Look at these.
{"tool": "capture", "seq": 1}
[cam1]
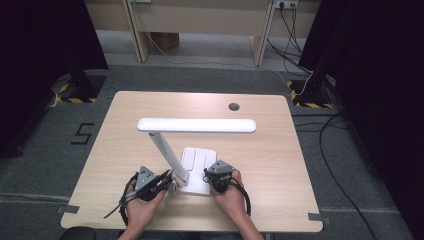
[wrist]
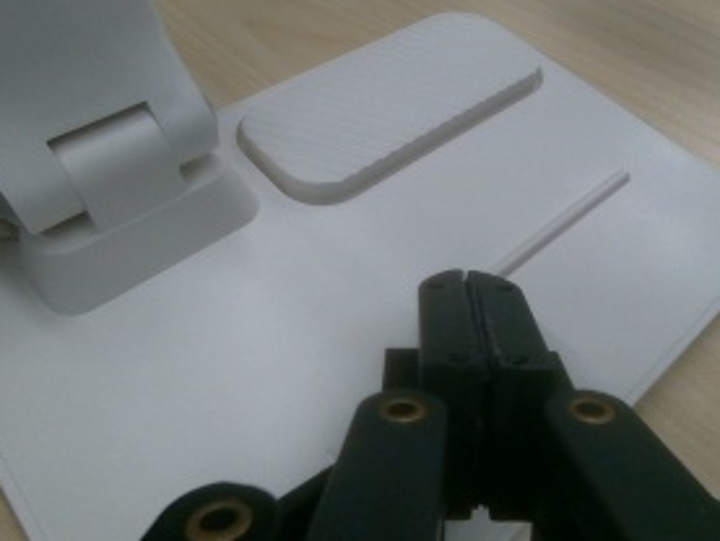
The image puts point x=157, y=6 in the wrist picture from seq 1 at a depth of 0.221 metres.
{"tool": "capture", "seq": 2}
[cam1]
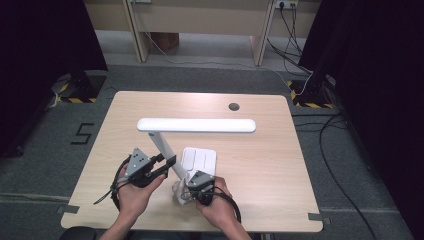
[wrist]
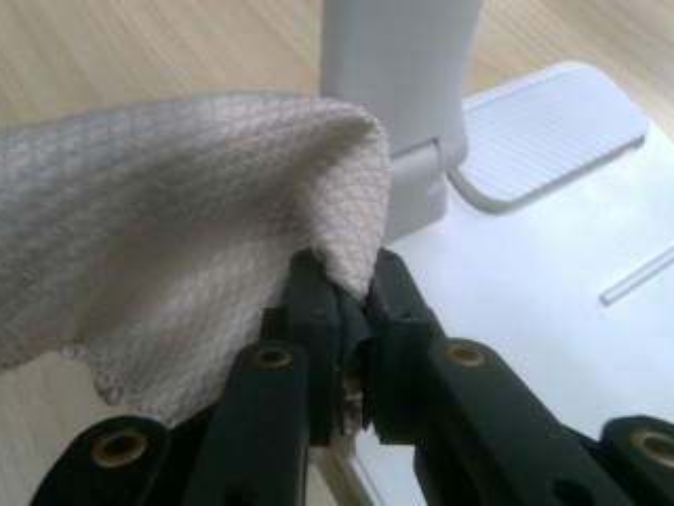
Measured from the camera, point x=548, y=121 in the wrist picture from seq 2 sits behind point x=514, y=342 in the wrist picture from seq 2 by 0.036 metres.
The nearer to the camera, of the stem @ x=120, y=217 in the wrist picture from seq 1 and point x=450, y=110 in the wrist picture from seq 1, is the stem @ x=120, y=217 in the wrist picture from seq 1.
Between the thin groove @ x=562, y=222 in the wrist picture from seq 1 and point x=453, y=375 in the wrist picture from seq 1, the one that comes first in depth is point x=453, y=375 in the wrist picture from seq 1.
